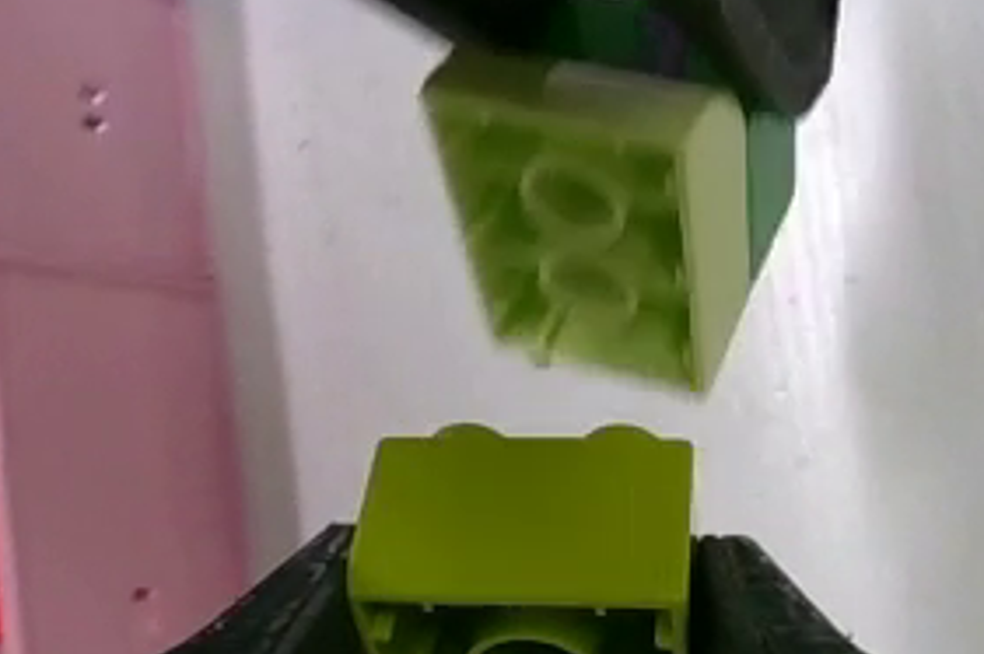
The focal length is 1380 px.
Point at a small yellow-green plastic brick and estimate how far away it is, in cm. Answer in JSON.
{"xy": [520, 564], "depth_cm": 12.6}
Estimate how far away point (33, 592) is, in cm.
26.3
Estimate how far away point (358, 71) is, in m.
0.32
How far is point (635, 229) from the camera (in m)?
0.17
